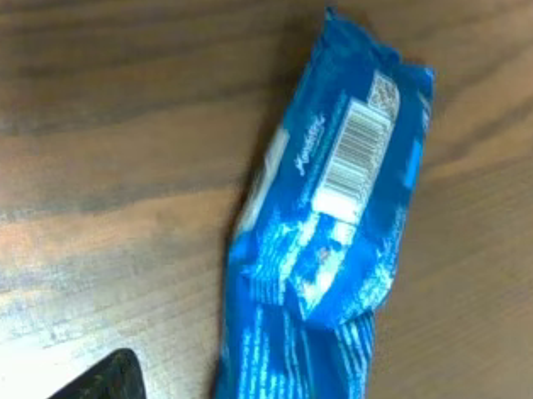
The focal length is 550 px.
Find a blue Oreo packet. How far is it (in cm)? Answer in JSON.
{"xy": [313, 252], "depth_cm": 16.7}
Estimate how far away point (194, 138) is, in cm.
18.4
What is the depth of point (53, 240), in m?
0.166
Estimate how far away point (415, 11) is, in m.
0.222
